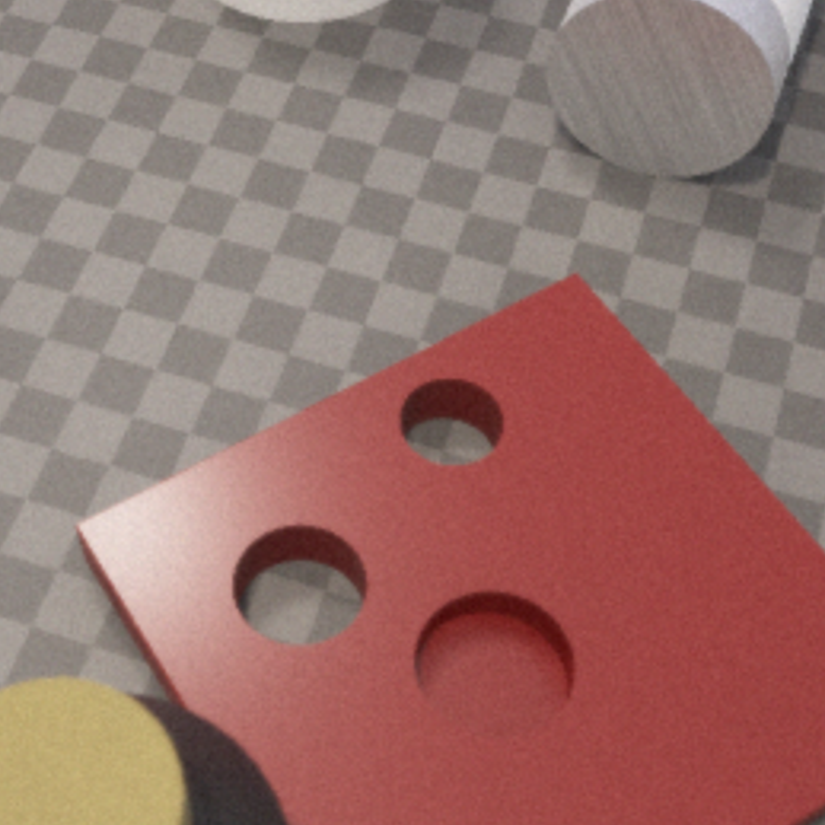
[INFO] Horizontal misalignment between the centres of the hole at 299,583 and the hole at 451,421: 2 inches
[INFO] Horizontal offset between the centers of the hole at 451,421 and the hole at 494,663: 2 inches
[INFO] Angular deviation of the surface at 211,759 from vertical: 33 deg
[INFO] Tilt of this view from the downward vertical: 34 deg
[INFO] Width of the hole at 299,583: 1 inch
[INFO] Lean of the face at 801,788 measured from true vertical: 90 deg
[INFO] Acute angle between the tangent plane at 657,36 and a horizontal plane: 90 deg
